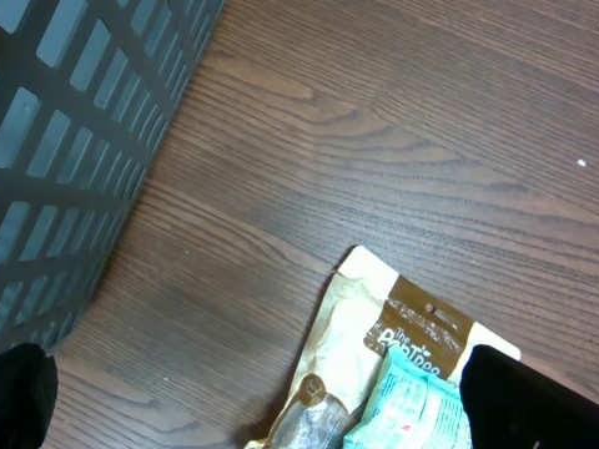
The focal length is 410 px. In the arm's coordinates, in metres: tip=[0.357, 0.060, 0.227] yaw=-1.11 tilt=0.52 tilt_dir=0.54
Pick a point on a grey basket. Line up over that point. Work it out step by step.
Grey basket: at (16, 56)
Spot straight below the gripper: (255, 285)
Error right in the picture ≈ -0.062 m
Error up in the picture ≈ 0.080 m
Picture right, in the arm's axes = (cos(yaw), sin(yaw)) = (cos(-1.11), sin(-1.11)) = (0.445, -0.896)
Picture up, in the arm's axes = (-sin(yaw), cos(yaw)) = (0.896, 0.445)
Move = error right × picture right + error up × picture up = -0.062 × (0.445, -0.896) + 0.080 × (0.896, 0.445) = (0.044, 0.091) m
Goal = tip + move = (0.357, 0.060) + (0.044, 0.091) = (0.401, 0.151) m
Length of the move = √(0.044² + 0.091²) = 0.101 m
Already lined up (within 0.02 m)? 0.101 ≥ 0.02, so no
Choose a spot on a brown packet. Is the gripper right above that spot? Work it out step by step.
Brown packet: at (381, 313)
Spot straight below the gripper: (255, 285)
Error right in the picture ≈ 0.097 m
Error up in the picture ≈ -0.019 m
Picture right, in the arm's axes = (cos(yaw), sin(yaw)) = (cos(-1.11), sin(-1.11)) = (0.445, -0.896)
Picture up, in the arm's axes = (-sin(yaw), cos(yaw)) = (0.896, 0.445)
Move = error right × picture right + error up × picture up = 0.097 × (0.445, -0.896) + (-0.019) × (0.896, 0.445) = (0.026, -0.095) m
Goal = tip + move = (0.357, 0.060) + (0.026, -0.095) = (0.383, -0.035) m
Length of the move = √(0.026² + (-0.095)²) = 0.098 m
Lined up (within 0.02 m)? 0.098 ≥ 0.02, so no
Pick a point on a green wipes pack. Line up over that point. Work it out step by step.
Green wipes pack: at (413, 417)
Spot straight below the gripper: (255, 285)
Error right in the picture ≈ 0.110 m
Error up in the picture ≈ -0.086 m
Picture right, in the arm's axes = (cos(yaw), sin(yaw)) = (cos(-1.11), sin(-1.11)) = (0.445, -0.896)
Picture up, in the arm's axes = (-sin(yaw), cos(yaw)) = (0.896, 0.445)
Move = error right × picture right + error up × picture up = 0.110 × (0.445, -0.896) + (-0.086) × (0.896, 0.445) = (-0.028, -0.137) m
Goal = tip + move = (0.357, 0.060) + (-0.028, -0.137) = (0.329, -0.077) m
Length of the move = √((-0.028)² + (-0.137)²) = 0.140 m
Already lined up (within 0.02 m)? 0.140 ≥ 0.02, so no
